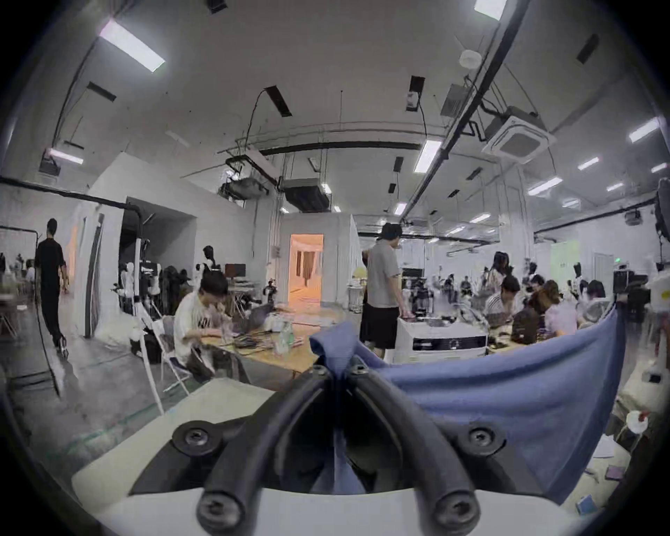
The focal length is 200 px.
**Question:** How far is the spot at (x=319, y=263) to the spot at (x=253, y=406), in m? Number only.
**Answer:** 5.60

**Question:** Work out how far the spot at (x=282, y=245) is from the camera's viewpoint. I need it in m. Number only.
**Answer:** 6.31

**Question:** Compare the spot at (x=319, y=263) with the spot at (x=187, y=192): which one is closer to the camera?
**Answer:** spot at (x=187, y=192)

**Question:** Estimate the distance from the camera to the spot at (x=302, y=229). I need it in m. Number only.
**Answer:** 6.32

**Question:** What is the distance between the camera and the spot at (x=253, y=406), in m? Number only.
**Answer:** 0.76

